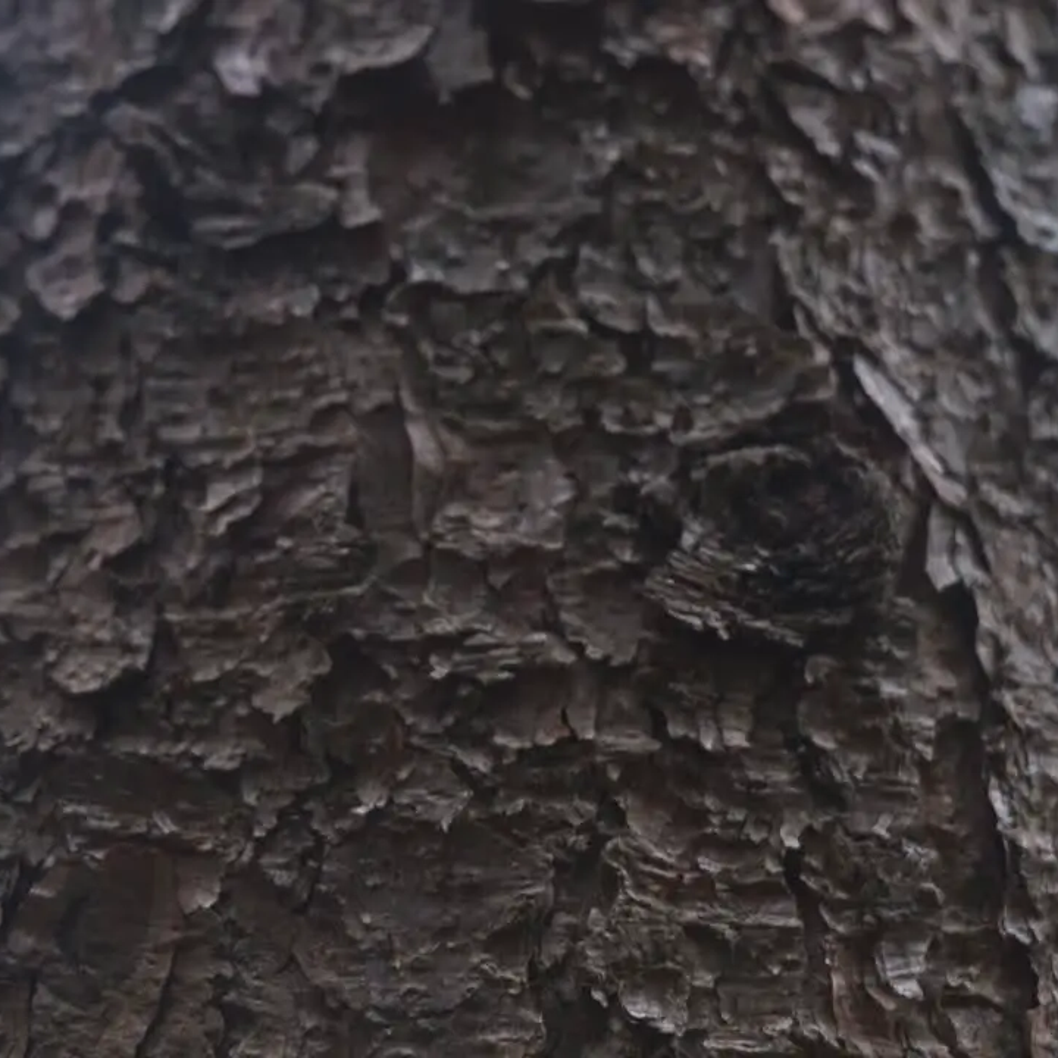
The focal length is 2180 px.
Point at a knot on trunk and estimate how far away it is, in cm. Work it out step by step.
Location: (781, 548)
Opposite edges: (647, 591), (892, 513)
Span in the image = √((892 − 647)² + (591 − 513)²) = 257 px
Actual span ≈ 5.0 cm
Depth = focal length × actual span / span in the image = 2180 × 5.0 / 257 = 42.4 cm
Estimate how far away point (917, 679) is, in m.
0.429
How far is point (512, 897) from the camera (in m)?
0.411
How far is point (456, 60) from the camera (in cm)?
44.0
